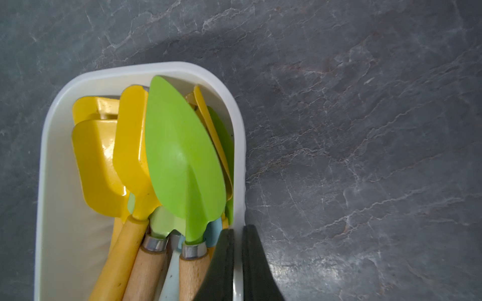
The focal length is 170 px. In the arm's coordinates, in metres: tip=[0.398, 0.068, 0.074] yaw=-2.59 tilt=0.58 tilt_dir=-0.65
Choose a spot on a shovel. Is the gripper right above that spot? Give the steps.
Shovel: pixel (184, 166)
Where the gripper would land: (238, 242)
Gap right in the image ≈ -0.038 m
Gap up in the image ≈ 0.039 m
Image right, in the arm's axes = (cos(yaw), sin(yaw)) = (cos(-2.59), sin(-2.59)) = (-0.852, -0.524)
Image up, in the arm's axes = (-sin(yaw), cos(yaw)) = (0.524, -0.852)
Move = gap right × image right + gap up × image up = -0.038 × (-0.852, -0.524) + 0.039 × (0.524, -0.852) = (0.053, -0.013) m
New position = tip + move = (0.398, 0.068) + (0.053, -0.013) = (0.451, 0.055) m
Distance to move = √(0.053² + (-0.013)²) = 0.055 m
Lined up (within 0.02 m)? 0.055 ≥ 0.02, so no
